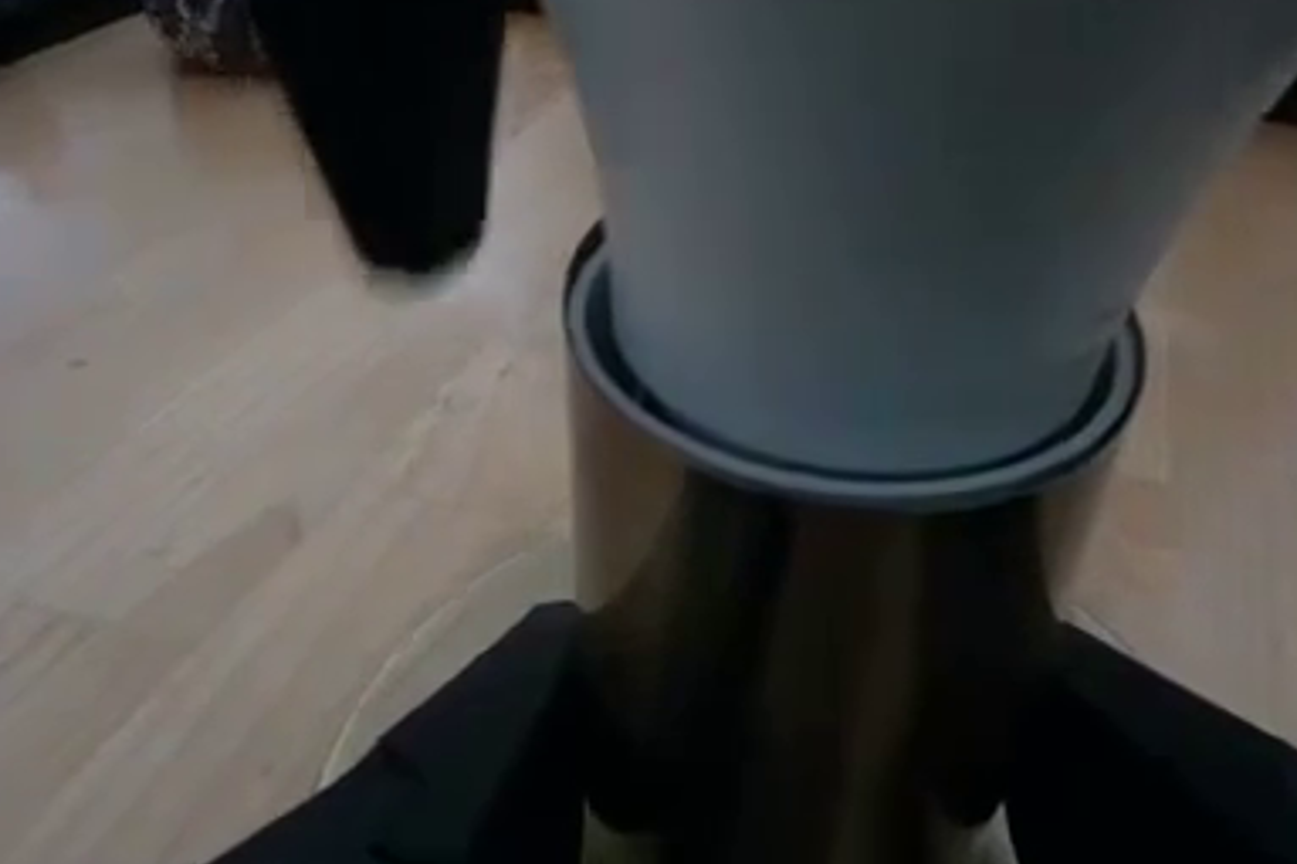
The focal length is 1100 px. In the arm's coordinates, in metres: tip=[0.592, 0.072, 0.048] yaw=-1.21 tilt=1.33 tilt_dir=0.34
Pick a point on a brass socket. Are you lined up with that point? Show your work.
Brass socket: pixel (821, 723)
Where the gripper would land, going straight down: (773, 787)
Error right in the image ≈ -0.002 m
Error up in the image ≈ -0.028 m (measured in the arm's xy plane; from this camera angle, the point appears above the landing spot)
Image right, in the arm's axes = (cos(yaw), sin(yaw)) = (cos(-1.21), sin(-1.21)) = (0.353, -0.936)
Image up, in the arm's axes = (-sin(yaw), cos(yaw)) = (0.936, 0.353)
Move = error right × image right + error up × image up = -0.002 × (0.353, -0.936) + (-0.028) × (0.936, 0.353) = (-0.027, -0.008) m
Target = tip + move = (0.592, 0.072) + (-0.027, -0.008) = (0.565, 0.064) m
Distance to move = √((-0.027)² + (-0.008)²) = 0.028 m
Lined up (within 0.02 m)? 0.028 ≥ 0.02, so no
